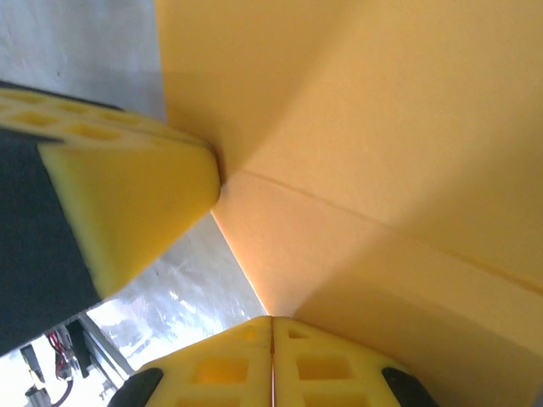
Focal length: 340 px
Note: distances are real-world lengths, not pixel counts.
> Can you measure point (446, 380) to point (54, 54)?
Close to 183 mm.
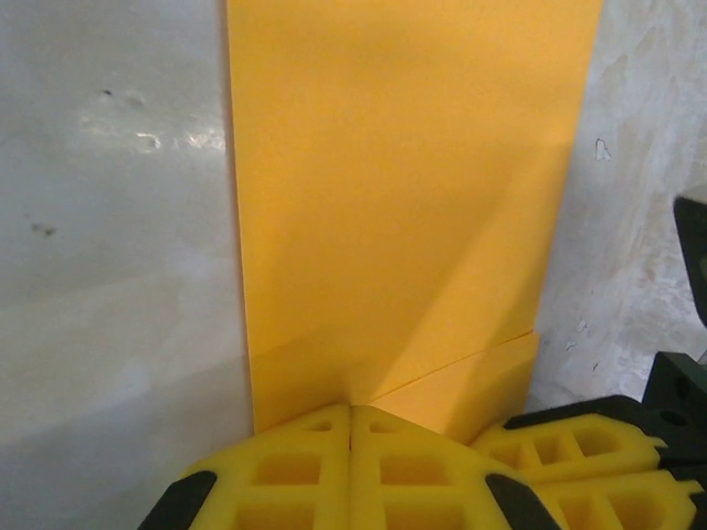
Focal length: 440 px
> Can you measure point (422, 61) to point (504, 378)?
Close to 103 mm.
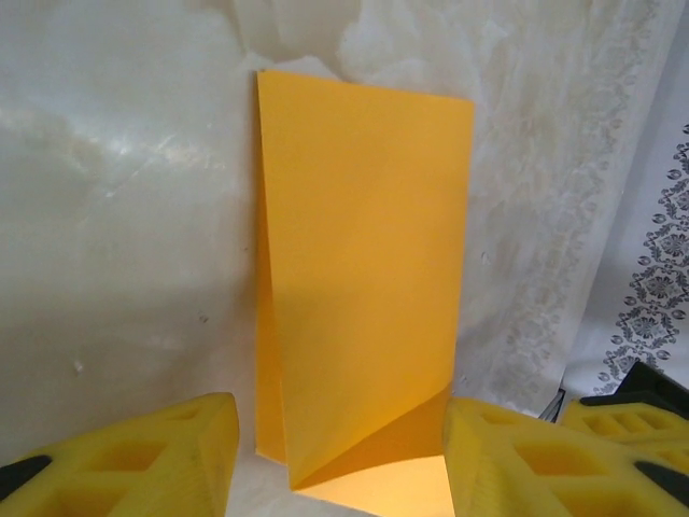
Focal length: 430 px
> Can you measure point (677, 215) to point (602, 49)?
Close to 403 mm.
